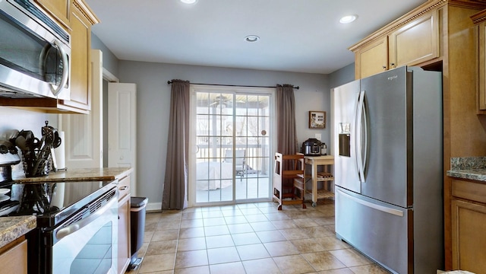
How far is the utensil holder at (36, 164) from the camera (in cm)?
175.0
